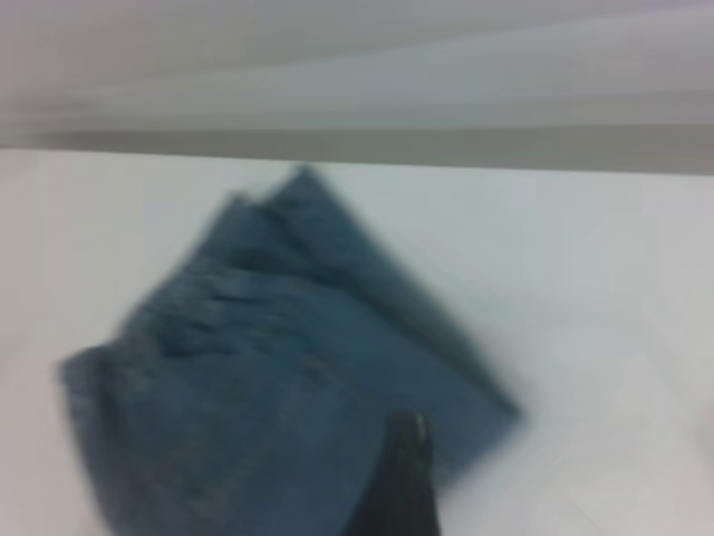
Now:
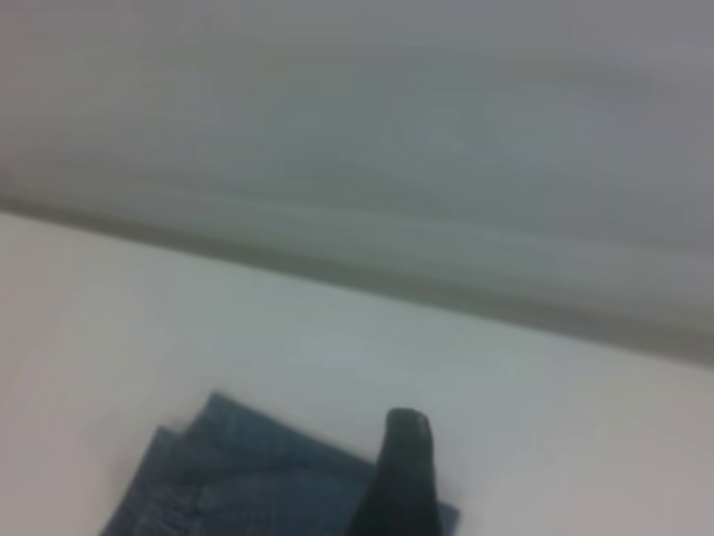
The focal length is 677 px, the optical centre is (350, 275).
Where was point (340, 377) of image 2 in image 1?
[508, 303]
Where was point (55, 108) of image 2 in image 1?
out of view
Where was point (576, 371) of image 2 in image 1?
out of view
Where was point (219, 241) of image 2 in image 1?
[316, 121]
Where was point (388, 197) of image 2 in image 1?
out of view
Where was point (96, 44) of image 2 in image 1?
out of view
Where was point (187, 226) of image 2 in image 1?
[275, 108]
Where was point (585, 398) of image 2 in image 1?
out of view
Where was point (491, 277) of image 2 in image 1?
out of view
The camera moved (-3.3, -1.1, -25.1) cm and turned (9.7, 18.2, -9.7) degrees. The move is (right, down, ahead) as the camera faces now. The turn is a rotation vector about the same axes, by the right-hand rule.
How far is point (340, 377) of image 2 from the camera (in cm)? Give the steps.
Match in image 1: (508, 303)
Lens distortion: small
With the camera's turn undone = (508, 303) rotated by (-9.7, -18.2, 9.7) degrees = (275, 427)
Disparity in x = 275 - 340 = -65 px
Pixels from centre = 275 - 350 = -75 px
Depth = (focal length × move right - pixels from centre × move ahead) / disparity = (677 × (-3.3) - (-75) × (-25.1)) / (-65) = (-2234.1 - 1882.5) / (-65) = -4116.6 / (-65) = 63.3 cm
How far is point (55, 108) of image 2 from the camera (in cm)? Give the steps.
Match in image 1: out of view, so can't triangulate
Estimated depth ≈ 67.1 cm
